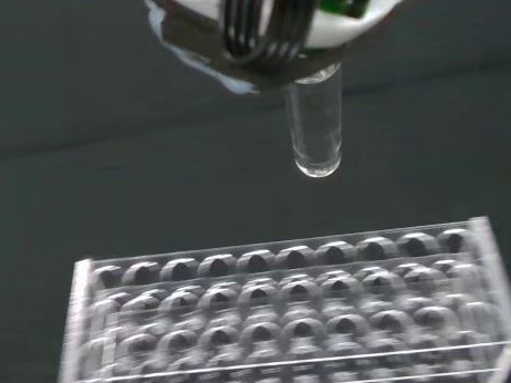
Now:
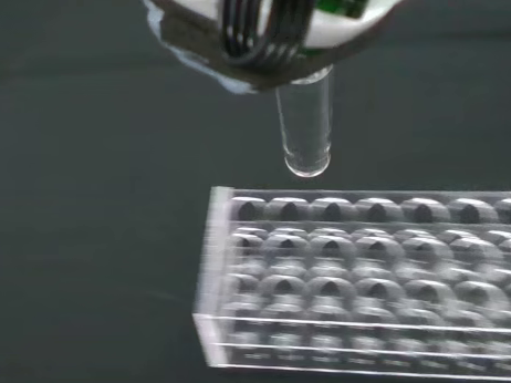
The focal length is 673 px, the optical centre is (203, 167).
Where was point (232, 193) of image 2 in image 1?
[95, 265]
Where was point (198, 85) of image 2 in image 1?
[78, 165]
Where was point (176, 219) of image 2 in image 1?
[59, 293]
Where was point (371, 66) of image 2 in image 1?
[230, 134]
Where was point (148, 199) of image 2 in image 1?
[33, 277]
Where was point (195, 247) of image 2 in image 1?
hidden
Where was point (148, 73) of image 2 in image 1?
[32, 159]
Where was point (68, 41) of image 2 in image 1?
out of view
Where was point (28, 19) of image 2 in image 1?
out of view
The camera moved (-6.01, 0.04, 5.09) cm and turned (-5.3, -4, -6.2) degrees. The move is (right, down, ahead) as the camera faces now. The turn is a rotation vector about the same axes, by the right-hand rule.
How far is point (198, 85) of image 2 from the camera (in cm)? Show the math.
Same point in image 1: (78, 165)
Lens distortion: small
Without the rotation = (78, 165) rotated by (5.3, 4, 6.2) degrees = (130, 92)
Shift in x = 130 - 198 = -68 px
Pixels from centre = 130 - 203 = -73 px
Depth = (focal length × move right - pixels from centre × move ahead) / shift = (673 × (-6.01) - (-73) × 5.09) / (-68) = (-4044.73 - (-371.57)) / (-68) = -3673.16 / (-68) = 54.0 cm
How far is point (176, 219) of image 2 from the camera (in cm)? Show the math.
Same point in image 1: (59, 293)
Lens distortion: small
Without the rotation = (59, 293) rotated by (5.3, 4, 6.2) degrees = (100, 215)
Shift in x = 100 - 176 = -76 px
Pixels from centre = 100 - 203 = -103 px
Depth = (focal length × move right - pixels from centre × move ahead) / shift = (673 × (-6.01) - (-103) × 5.09) / (-76) = (-4044.73 - (-524.27)) / (-76) = -3520.46 / (-76) = 46.3 cm
